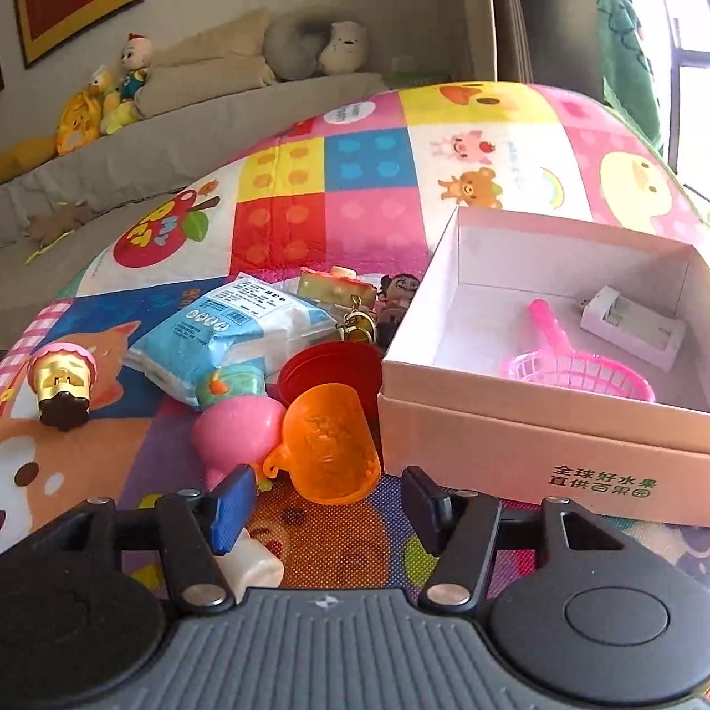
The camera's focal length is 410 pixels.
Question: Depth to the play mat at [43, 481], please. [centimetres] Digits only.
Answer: 21.7

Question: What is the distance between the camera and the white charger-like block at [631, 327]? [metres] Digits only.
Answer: 0.226

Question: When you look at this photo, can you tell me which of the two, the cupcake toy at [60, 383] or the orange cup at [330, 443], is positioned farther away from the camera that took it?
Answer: cupcake toy

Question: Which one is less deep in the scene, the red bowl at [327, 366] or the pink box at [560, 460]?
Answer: pink box

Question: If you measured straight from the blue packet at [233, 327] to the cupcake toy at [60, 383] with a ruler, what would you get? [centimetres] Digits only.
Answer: 12.6

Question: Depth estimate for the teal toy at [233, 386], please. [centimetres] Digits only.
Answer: 20.7

